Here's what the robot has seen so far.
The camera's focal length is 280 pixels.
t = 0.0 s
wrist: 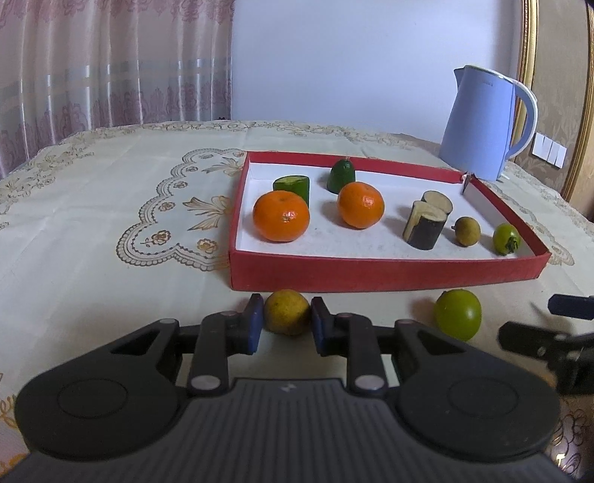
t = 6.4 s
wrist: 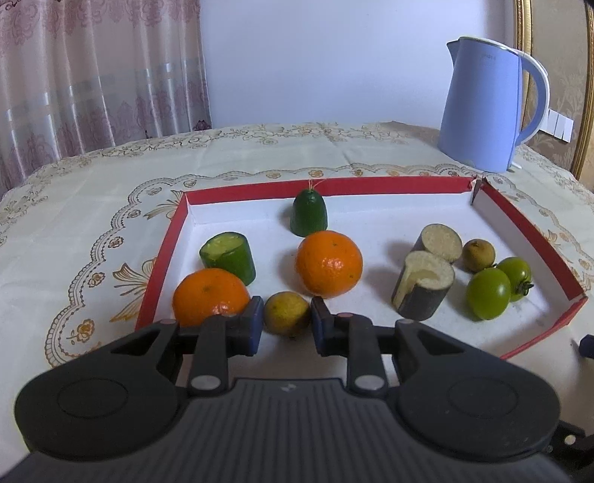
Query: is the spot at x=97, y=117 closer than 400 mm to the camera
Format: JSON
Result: {"estimate": false}
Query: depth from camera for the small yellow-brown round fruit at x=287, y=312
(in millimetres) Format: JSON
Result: {"estimate_mm": 141}
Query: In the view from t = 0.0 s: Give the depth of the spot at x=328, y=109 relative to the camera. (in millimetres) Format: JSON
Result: {"estimate_mm": 1086}
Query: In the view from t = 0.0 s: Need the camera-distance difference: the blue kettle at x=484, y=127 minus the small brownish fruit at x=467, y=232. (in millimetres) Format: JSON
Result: {"estimate_mm": 186}
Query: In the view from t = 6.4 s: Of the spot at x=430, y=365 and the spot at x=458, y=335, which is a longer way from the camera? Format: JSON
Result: {"estimate": "spot at x=458, y=335"}
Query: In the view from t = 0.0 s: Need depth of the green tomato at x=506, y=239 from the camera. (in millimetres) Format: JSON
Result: {"estimate_mm": 232}
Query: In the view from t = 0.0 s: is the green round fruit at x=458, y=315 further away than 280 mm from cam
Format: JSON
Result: {"estimate": false}
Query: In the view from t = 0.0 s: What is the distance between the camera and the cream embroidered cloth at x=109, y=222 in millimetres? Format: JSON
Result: {"estimate_mm": 223}
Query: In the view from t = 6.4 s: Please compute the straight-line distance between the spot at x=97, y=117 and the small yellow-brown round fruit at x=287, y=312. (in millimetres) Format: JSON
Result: {"estimate_mm": 899}
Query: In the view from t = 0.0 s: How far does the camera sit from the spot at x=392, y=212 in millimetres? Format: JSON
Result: {"estimate_mm": 286}
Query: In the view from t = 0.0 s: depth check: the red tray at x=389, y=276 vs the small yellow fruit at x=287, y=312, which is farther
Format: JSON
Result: {"estimate": "red tray"}
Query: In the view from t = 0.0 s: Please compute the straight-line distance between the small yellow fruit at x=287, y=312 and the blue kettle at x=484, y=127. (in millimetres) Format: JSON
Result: {"estimate_mm": 539}
